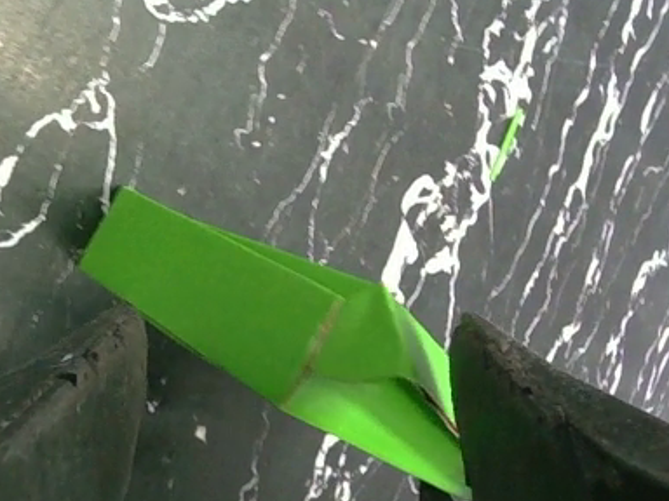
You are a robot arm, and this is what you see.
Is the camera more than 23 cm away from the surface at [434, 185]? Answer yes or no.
Yes
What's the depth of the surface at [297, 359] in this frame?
Roughly 14.7 cm
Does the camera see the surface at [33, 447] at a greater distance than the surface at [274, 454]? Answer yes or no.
No
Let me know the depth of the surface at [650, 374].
Roughly 60.1 cm
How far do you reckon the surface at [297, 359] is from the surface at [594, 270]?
Roughly 34.8 cm
